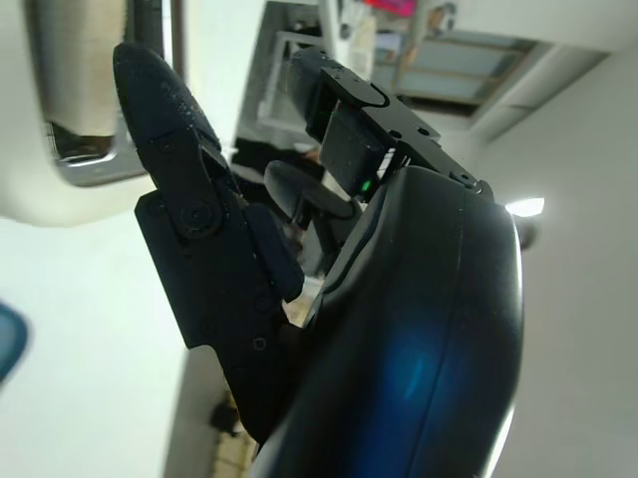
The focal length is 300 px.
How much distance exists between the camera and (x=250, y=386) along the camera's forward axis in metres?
0.07

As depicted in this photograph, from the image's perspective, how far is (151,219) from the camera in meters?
0.07

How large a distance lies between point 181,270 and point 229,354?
0.02 metres

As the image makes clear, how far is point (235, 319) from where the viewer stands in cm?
7.2

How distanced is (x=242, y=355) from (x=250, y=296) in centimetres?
1.4

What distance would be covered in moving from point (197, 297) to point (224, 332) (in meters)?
0.01

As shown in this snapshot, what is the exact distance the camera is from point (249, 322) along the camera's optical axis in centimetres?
7.2

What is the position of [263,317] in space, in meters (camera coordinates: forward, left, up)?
(0.072, 0.011, -0.020)

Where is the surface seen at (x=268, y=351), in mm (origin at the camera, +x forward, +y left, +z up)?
(71, 10, -27)

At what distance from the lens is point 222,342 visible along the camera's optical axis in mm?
72

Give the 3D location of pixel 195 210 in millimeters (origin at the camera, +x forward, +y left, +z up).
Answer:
(72, 27, 6)

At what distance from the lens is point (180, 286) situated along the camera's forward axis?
0.07 m

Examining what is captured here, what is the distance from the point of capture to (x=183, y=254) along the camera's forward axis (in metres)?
0.07

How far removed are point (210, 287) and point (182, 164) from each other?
0.03 metres

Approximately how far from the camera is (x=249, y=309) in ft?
0.24

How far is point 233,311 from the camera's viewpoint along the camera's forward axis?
0.07 meters

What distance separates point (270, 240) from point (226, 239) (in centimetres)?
1.1
